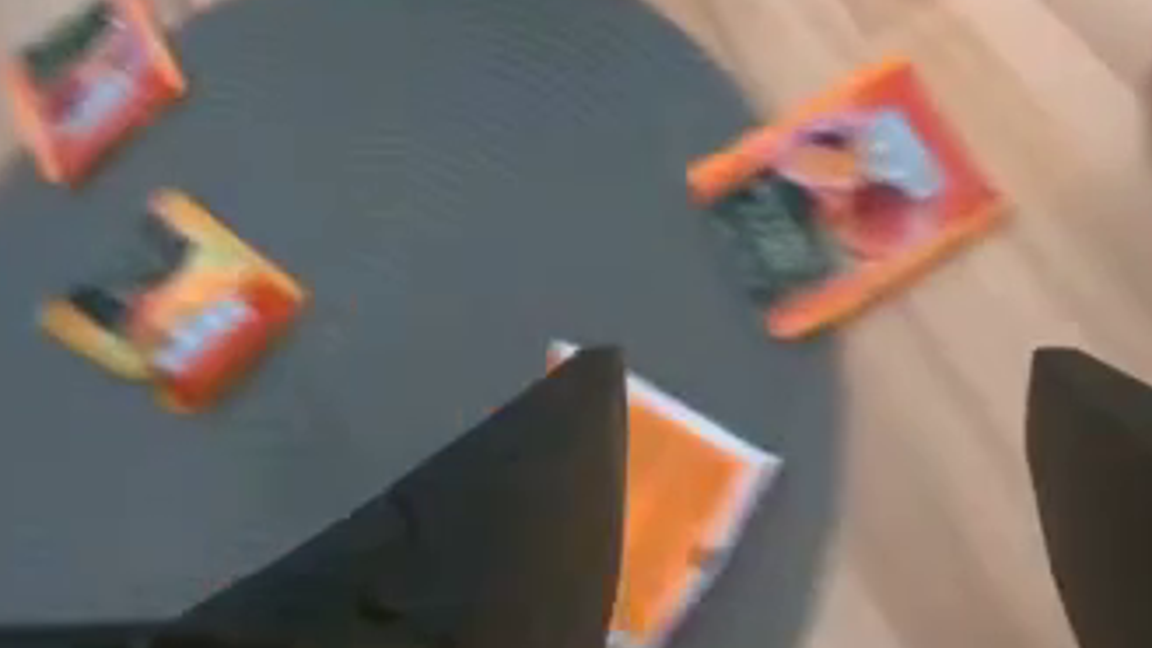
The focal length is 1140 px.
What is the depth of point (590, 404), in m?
0.089
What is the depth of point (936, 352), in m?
0.319
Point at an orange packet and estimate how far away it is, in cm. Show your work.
Location: (849, 194)
Edges: (735, 262), (952, 134)
Size in pixels = sqrt((952 - 735)^2 + (262 - 134)^2) = 252 px
Actual size ≈ 7.5 cm
Depth = focal length * actual size / size in pixels = 1140 * 7.5 / 252 = 33.9 cm
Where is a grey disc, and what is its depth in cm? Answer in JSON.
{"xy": [449, 113], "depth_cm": 39.9}
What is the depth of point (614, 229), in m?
0.362
